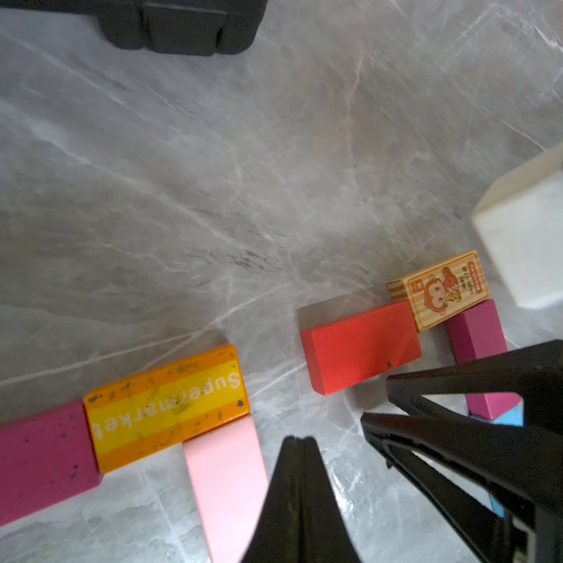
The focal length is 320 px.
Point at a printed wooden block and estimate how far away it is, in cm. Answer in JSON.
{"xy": [445, 288], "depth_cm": 18.1}
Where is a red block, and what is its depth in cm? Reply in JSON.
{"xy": [357, 346], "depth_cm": 15.7}
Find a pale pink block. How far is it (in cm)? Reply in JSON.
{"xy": [225, 466], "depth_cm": 12.9}
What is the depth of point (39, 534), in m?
0.117
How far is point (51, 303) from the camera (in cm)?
12.7
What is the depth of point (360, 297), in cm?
17.8
